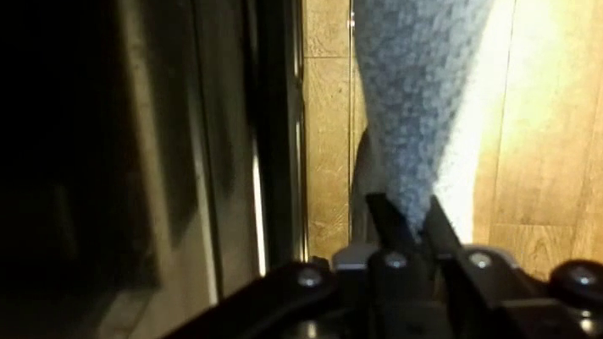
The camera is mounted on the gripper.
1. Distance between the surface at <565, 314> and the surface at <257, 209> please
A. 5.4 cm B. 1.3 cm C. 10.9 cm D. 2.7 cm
C
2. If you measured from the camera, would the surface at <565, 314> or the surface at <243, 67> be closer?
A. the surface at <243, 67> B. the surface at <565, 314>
B
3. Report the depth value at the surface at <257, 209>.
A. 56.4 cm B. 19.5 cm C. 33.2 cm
B
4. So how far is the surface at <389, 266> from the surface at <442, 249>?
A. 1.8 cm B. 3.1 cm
A
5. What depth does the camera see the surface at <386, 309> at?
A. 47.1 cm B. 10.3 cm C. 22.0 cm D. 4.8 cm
B
